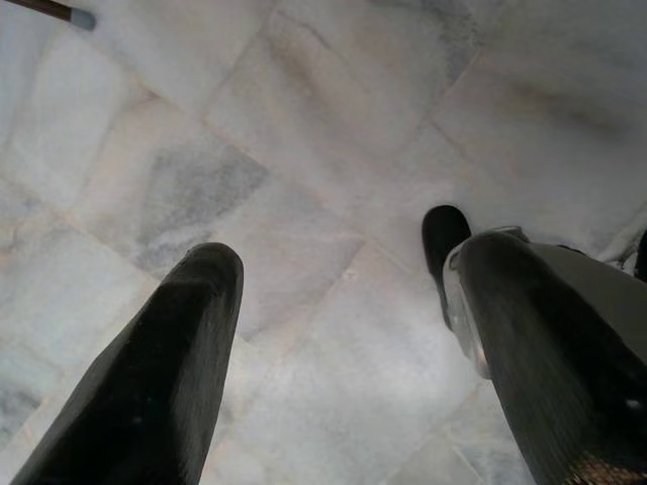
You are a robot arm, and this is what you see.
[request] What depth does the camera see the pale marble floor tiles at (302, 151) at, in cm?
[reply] 62.0 centimeters.
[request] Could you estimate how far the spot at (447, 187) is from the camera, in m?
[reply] 0.606 meters.
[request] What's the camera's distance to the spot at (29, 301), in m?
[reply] 0.696 meters.
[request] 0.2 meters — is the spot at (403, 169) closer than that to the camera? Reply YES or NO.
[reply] NO.
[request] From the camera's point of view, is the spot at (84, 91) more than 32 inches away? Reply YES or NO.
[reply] NO.
